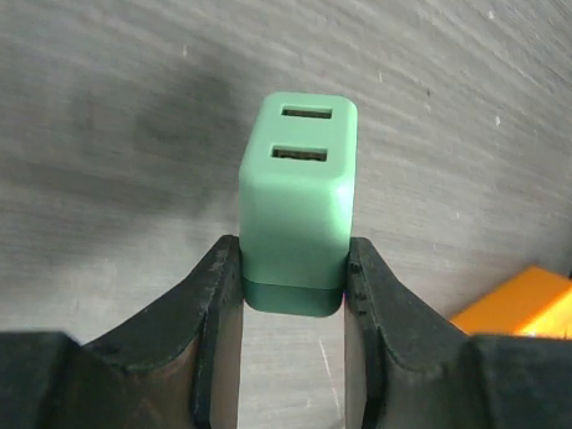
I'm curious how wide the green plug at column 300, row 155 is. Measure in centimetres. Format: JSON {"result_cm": 2.4}
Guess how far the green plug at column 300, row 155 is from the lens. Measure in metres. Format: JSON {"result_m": 0.122}
